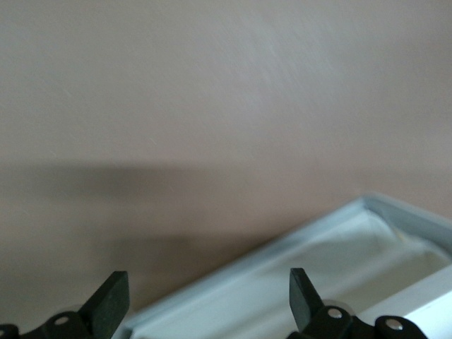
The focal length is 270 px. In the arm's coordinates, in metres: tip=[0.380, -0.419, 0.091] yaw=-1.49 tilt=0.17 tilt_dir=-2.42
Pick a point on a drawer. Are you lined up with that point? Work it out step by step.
Drawer: at (339, 261)
Where the gripper would land: (206, 215)
Offset right in the image ≈ 0.118 m
Offset up in the image ≈ -0.040 m
Image right, in the arm's axes = (cos(yaw), sin(yaw)) = (cos(-1.49), sin(-1.49)) = (0.081, -0.997)
Image up, in the arm's axes = (-sin(yaw), cos(yaw)) = (0.997, 0.081)
Move = offset right × image right + offset up × image up = 0.118 × (0.081, -0.997) + (-0.040) × (0.997, 0.081) = (-0.030, -0.121) m
New position = tip + move = (0.380, -0.419) + (-0.030, -0.121) = (0.350, -0.540) m
Length of the move = √((-0.030)² + (-0.121)²) = 0.125 m
Lined up (within 0.02 m)? 0.125 ≥ 0.02, so no
